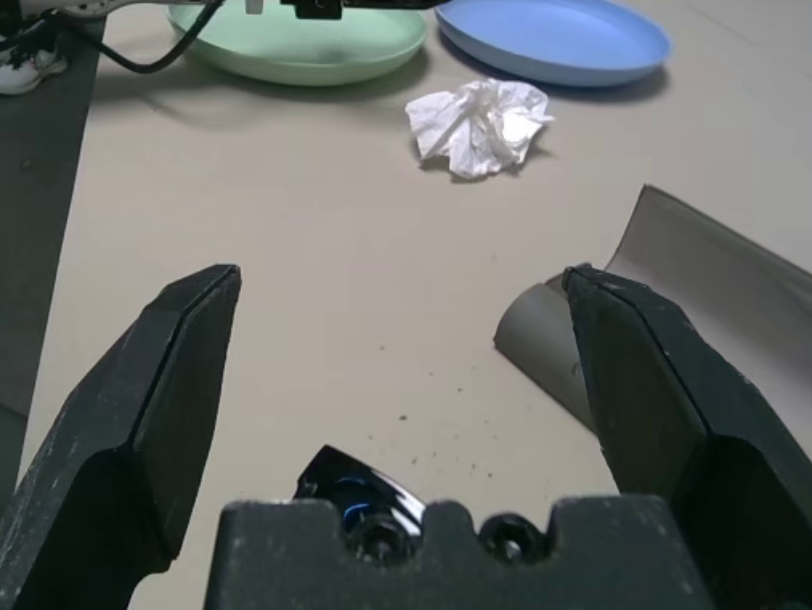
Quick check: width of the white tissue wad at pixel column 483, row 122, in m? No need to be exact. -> 0.05 m.
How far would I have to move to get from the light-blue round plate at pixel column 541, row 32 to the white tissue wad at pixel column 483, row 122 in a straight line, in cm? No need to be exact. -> 23 cm.
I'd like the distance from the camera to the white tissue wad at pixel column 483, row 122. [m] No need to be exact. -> 0.35 m.
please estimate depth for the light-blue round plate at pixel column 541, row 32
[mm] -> 528 mm.
